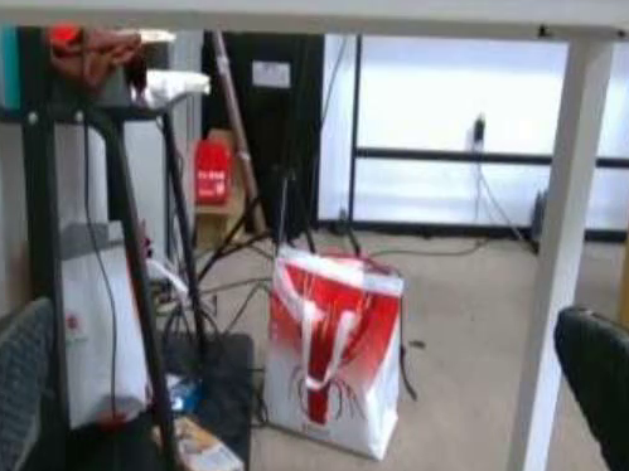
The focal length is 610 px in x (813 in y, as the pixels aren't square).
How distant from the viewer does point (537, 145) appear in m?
3.016

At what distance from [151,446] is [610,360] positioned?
112.3 centimetres

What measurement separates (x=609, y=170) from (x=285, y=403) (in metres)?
2.287

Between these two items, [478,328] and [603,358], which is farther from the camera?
[478,328]

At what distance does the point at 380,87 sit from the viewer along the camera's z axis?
9.577 ft

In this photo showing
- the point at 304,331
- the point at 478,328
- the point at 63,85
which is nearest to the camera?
the point at 63,85

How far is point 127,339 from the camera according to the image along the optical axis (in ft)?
3.612

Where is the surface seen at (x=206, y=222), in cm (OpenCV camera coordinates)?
(-45.3, -3.8, 251.8)

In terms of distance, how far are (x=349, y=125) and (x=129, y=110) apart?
198.8 centimetres

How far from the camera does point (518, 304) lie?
2.259m

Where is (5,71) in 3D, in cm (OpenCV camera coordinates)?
(-48.7, -19.5, 93.3)

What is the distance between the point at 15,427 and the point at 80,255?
102.6 centimetres

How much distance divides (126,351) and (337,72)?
76.14 inches

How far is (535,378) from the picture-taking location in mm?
791

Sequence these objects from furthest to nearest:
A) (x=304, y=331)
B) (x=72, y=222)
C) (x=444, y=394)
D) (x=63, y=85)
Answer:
(x=444, y=394), (x=304, y=331), (x=72, y=222), (x=63, y=85)

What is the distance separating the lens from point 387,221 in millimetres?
3028

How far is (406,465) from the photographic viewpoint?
1.323 m

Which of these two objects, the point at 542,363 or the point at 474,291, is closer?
the point at 542,363

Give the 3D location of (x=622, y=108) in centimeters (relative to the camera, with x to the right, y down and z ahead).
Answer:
(139.1, -42.6, 298.9)

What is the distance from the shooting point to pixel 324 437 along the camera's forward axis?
4.434 ft

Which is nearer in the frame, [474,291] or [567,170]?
[567,170]

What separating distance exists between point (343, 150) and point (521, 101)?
2.736 feet

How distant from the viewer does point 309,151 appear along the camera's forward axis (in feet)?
9.322
